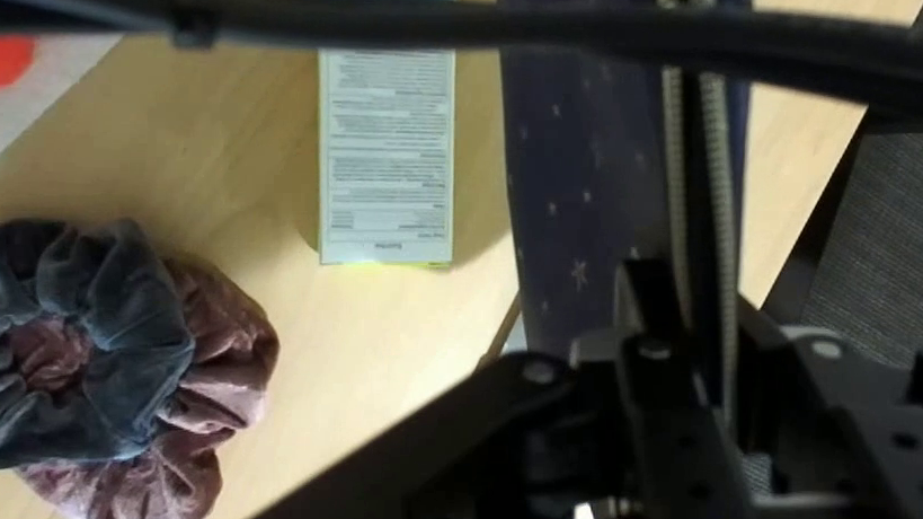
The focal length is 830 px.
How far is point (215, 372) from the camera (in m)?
0.325
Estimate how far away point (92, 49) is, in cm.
31.5
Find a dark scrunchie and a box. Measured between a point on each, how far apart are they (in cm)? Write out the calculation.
Dark scrunchie: pixel (132, 375), depth ≈ 30.1 cm
Box: pixel (388, 148), depth ≈ 32.0 cm
Difference in the image plane ≈ 12.3 cm
Depth difference = 32.0 − 30.1 = 1.9 cm
Total distance = √(difference in the image plane² + depth difference²) = √(12.3² + 1.9²) = 12.4 cm
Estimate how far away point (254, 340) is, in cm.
33.3
